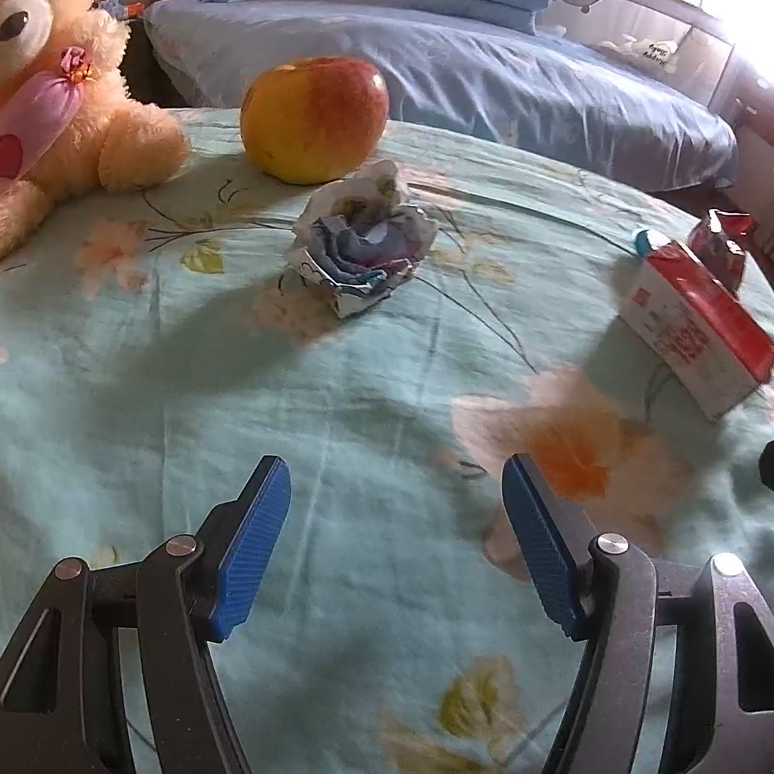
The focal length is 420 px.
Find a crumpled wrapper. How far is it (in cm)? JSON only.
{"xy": [366, 240], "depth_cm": 17.0}
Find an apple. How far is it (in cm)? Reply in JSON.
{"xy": [315, 117], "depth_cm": 20.5}
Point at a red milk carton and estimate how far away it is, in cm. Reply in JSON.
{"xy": [697, 328], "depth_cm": 16.2}
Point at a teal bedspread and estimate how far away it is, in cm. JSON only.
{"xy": [152, 400], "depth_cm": 14.2}
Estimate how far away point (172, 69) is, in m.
0.909
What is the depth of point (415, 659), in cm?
10.2
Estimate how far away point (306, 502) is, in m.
0.130
